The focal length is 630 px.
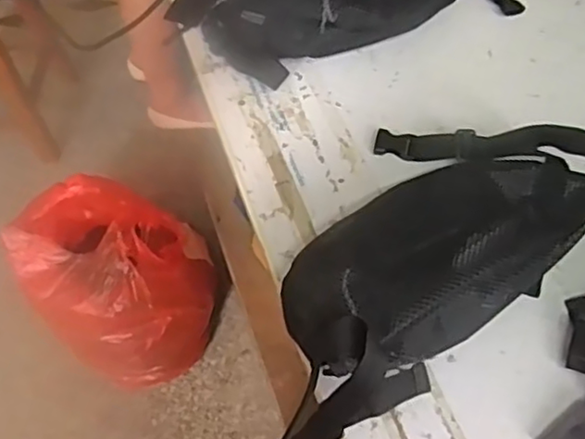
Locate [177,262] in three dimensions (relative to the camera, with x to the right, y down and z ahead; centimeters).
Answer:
(-22.0, 8.2, 120.2)

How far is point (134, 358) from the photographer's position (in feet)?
3.88

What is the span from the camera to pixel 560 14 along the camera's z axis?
0.75 m

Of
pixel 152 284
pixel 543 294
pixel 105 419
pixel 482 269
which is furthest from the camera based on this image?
pixel 105 419

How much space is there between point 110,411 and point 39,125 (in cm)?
75.8

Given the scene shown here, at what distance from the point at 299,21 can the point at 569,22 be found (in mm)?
313

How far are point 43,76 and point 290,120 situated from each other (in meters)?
1.14

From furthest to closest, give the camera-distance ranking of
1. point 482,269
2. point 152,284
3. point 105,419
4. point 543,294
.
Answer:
point 105,419, point 152,284, point 543,294, point 482,269

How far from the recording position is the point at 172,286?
116.3 centimetres

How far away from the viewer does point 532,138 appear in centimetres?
63.0

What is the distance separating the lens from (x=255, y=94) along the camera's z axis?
67.4 cm

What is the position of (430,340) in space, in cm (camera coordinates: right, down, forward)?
(10.3, 9.1, 48.3)

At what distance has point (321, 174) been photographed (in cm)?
62.9

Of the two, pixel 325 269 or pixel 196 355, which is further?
pixel 196 355

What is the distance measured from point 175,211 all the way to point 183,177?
3.49 inches

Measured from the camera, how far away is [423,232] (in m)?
0.54

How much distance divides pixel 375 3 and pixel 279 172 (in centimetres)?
22.0

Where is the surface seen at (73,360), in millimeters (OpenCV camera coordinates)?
(-448, 289, 1277)

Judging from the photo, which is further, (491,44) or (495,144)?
(491,44)

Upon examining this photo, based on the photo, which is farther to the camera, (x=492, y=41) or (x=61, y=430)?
(x=61, y=430)

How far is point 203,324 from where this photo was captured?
124.6cm

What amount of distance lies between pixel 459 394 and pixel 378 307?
10.3 centimetres

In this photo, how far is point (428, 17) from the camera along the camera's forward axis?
70.8cm
